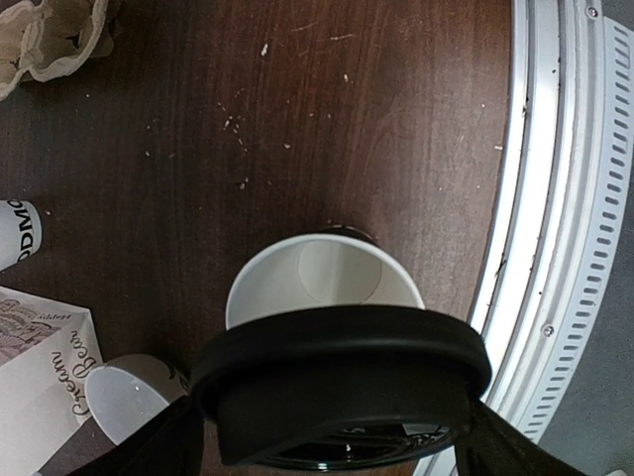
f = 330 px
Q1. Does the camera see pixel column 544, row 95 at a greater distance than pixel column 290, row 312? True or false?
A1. True.

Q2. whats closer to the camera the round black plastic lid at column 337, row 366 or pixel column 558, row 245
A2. round black plastic lid at column 337, row 366

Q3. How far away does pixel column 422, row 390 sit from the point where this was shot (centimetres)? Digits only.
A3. 6.2

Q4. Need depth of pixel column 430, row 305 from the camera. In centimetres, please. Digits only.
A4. 24.3

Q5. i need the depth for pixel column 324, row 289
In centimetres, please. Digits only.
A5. 24.8

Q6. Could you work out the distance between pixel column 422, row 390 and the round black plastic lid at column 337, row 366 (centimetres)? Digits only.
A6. 1.9

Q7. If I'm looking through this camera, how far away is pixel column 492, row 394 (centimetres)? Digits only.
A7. 25.4

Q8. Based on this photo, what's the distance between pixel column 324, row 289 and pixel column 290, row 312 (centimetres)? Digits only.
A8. 18.5

